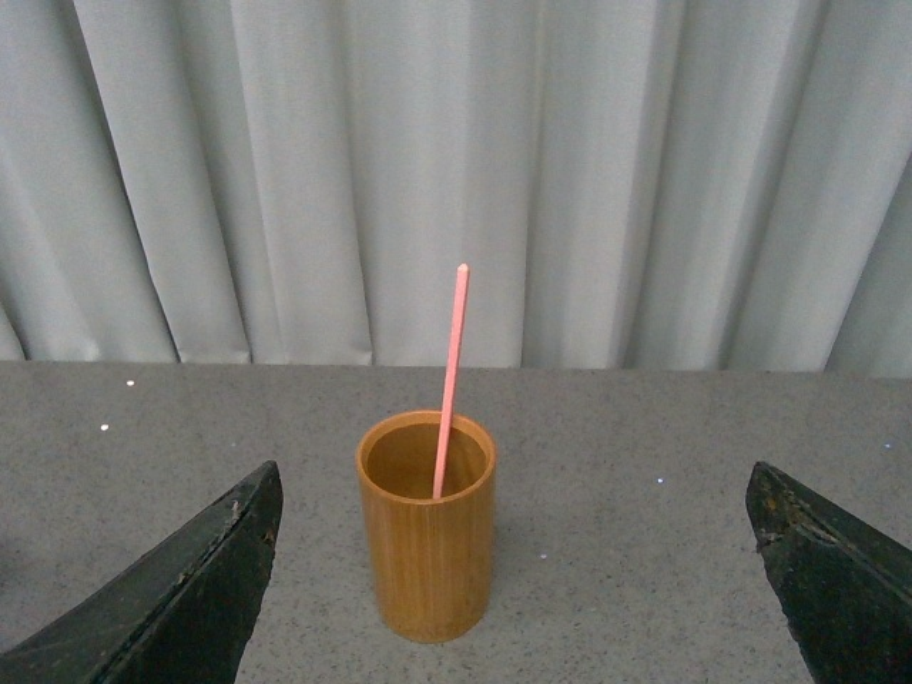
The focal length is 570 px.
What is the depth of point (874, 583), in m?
0.07
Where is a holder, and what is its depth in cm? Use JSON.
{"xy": [426, 527], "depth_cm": 31.3}
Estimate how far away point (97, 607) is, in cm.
6.5
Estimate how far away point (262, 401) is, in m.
0.60
